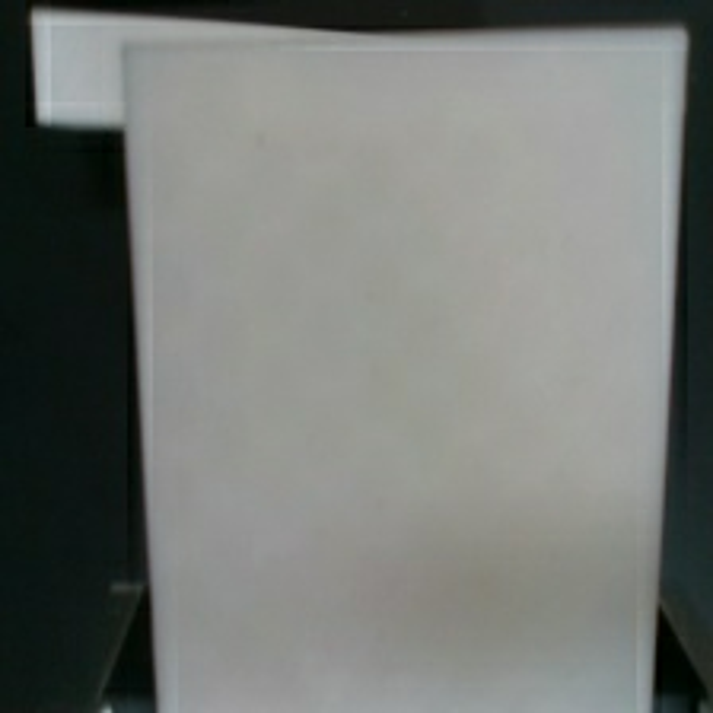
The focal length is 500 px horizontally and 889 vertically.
<question>From point (42, 520), how far is point (97, 240) in mm? A rough figure will do. Just the number.</question>
<answer>75</answer>
<question>From point (30, 211), how far is point (11, 657) in mm? A rough figure will do. Just the number.</question>
<answer>114</answer>
<question>From point (692, 472), how far is point (77, 221) in mm? A rough figure will do. Just the number.</question>
<answer>281</answer>
<question>Please tell me the depth of point (692, 472) as seen from the camera. Give it in mm. A rough figure will do. Just the number.</question>
<answer>239</answer>
<question>In this photo, does point (42, 520) lie less than 150 mm from the point the shot was taken from?</question>
<answer>No.</answer>
<question>Report the depth value at point (77, 221). Give it in mm. A rough figure will do. Just the number.</question>
<answer>206</answer>
<question>What's the distance to point (11, 370) from the camera position in mm? A rough figure will do. Just the number.</question>
<answer>211</answer>
<question>Camera-to-point (11, 657) range in mm? A rough figure will do. Just the number.</question>
<answer>226</answer>
